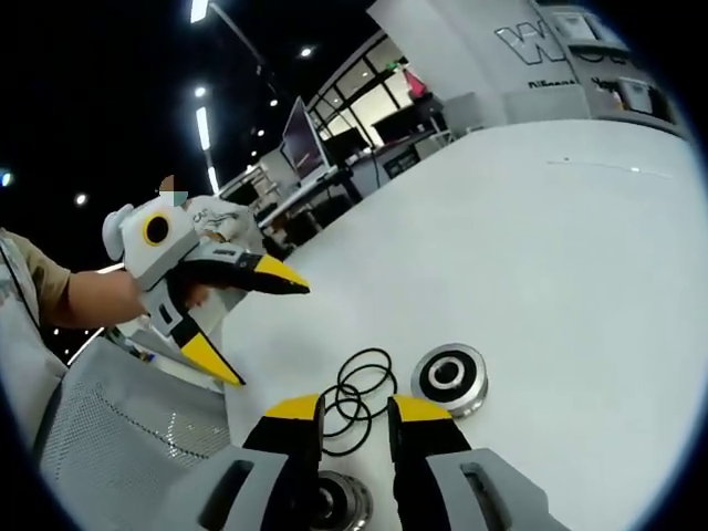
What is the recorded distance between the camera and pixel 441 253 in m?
0.232

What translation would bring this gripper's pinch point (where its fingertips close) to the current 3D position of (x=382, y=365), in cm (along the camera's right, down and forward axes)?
(1.4, -0.2, 3.2)

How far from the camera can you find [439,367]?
0.115 metres

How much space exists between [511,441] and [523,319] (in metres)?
0.081

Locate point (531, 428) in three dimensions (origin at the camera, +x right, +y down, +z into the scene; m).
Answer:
(0.086, 0.073, 0.073)

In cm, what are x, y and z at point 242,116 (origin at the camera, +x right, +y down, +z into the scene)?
(-170.0, -245.3, 254.5)

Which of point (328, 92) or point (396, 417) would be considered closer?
point (396, 417)

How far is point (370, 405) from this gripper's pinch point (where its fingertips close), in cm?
2.5

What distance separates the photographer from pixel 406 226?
1.089 feet

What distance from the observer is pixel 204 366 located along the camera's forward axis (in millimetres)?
134

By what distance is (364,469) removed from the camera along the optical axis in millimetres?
102

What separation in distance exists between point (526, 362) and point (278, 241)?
3251 mm

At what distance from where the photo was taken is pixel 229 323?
410 millimetres

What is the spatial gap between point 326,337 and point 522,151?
1.771 feet

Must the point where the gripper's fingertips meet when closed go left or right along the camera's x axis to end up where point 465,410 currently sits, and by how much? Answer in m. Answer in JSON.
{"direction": "right", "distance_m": 0.052}

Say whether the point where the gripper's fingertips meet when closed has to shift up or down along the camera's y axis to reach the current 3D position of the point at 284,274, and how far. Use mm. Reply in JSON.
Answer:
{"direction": "up", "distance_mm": 67}

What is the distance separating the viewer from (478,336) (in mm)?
137

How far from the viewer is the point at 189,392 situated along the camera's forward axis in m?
0.203

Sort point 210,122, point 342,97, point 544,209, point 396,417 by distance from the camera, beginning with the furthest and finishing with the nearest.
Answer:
point 342,97, point 210,122, point 544,209, point 396,417

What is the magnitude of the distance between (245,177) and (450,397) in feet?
15.795

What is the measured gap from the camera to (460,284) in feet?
0.601

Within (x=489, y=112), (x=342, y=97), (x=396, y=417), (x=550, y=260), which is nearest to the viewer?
(x=396, y=417)

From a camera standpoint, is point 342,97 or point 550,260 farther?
point 342,97

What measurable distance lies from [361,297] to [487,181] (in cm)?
28.5

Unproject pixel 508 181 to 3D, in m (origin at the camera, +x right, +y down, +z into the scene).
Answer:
(0.234, -0.153, 0.282)

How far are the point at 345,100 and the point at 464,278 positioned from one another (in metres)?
3.996

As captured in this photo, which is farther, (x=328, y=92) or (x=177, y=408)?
(x=328, y=92)
